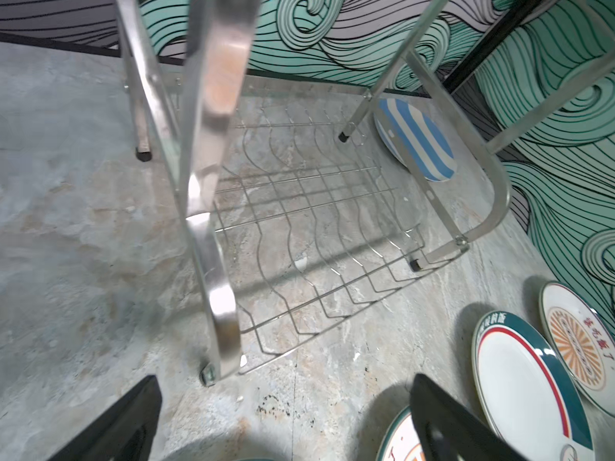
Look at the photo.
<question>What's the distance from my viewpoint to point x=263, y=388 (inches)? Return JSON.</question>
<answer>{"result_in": 9.1}</answer>
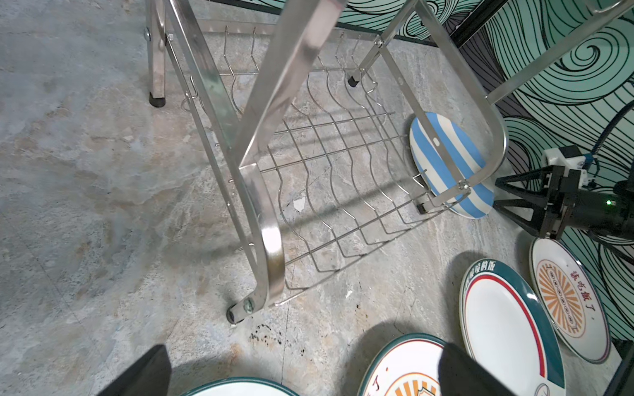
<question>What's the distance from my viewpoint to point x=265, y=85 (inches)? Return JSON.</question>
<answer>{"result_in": 4.1}</answer>
